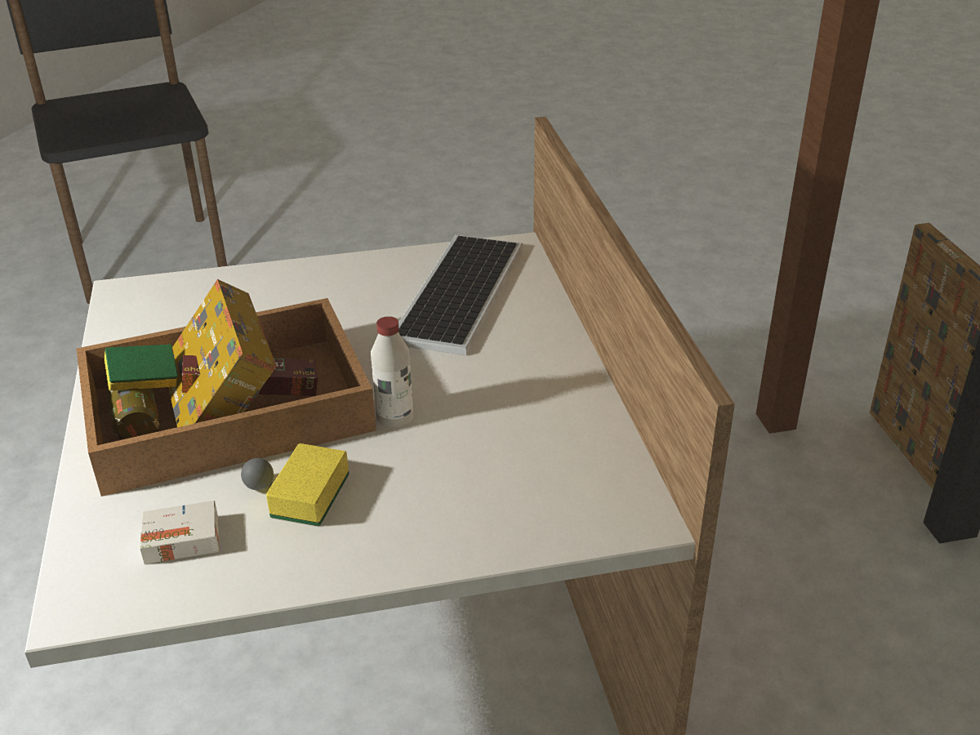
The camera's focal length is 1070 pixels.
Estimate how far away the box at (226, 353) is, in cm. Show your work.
Actual span ≈ 19.7 cm
Opposite edges: (178, 426), (255, 310)
Span in pixels = √((255 - 178)² + (426 - 310)²) = 139 px
Depth = focal length × actual span / span in pixels = 1070 × 19.7 / 139 = 151.6 cm
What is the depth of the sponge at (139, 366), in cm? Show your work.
Actual span ≈ 9.4 cm
Opposite edges: (106, 369), (175, 364)
Span in pixels = √((175 - 106)² + (369 - 364)²) = 69 px
Depth = focal length × actual span / span in pixels = 1070 × 9.4 / 69 = 145.8 cm
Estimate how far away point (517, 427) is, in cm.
153.4
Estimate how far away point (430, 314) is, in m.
1.76
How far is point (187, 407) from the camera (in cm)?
148.4
